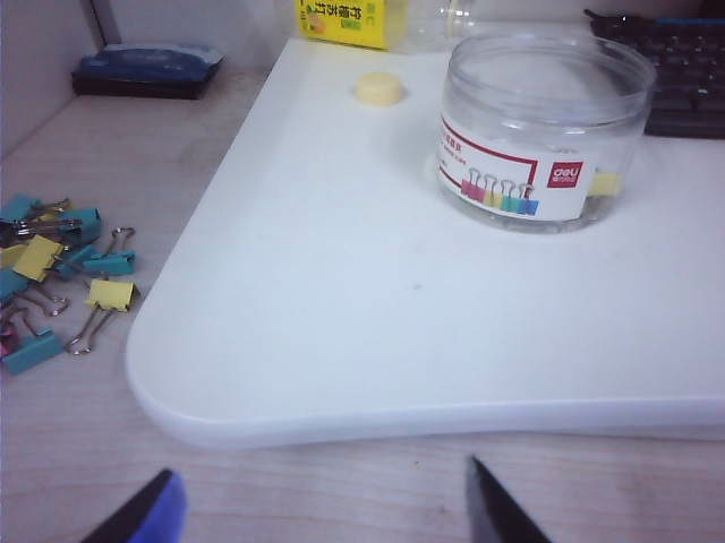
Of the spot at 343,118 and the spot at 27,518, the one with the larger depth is the spot at 343,118.
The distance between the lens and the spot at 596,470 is 227 mm.
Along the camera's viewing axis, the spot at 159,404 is 184 mm out.
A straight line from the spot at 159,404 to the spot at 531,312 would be 150 mm long.
